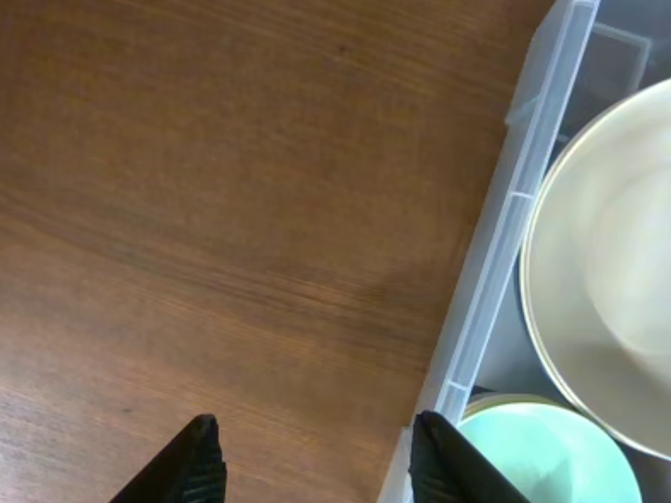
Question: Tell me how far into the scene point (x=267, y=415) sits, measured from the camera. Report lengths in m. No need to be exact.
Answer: 0.36m

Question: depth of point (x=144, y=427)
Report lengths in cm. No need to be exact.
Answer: 36cm

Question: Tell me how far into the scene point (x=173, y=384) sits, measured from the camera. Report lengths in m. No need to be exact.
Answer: 0.36m

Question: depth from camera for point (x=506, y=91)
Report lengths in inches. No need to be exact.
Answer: 14in

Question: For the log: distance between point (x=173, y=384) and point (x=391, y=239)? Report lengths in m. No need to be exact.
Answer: 0.17m

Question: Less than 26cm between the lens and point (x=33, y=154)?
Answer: no

